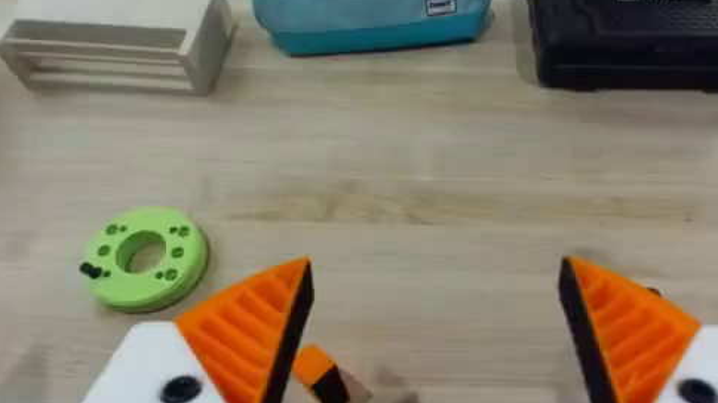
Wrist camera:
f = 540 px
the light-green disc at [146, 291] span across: 86mm.
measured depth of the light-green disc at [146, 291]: 405mm.
